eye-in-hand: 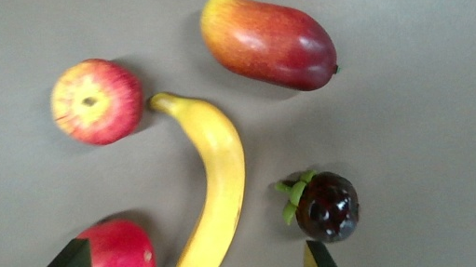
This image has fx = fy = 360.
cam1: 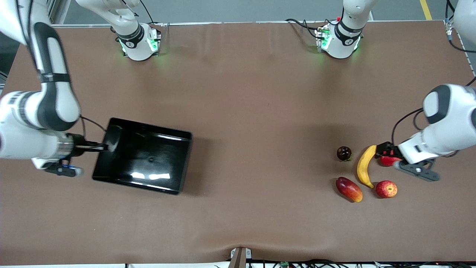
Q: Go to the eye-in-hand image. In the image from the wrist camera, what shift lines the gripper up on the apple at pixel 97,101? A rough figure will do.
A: 8 centimetres to the left, 7 centimetres up
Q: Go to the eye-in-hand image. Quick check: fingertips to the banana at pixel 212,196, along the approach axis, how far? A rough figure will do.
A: 15 centimetres
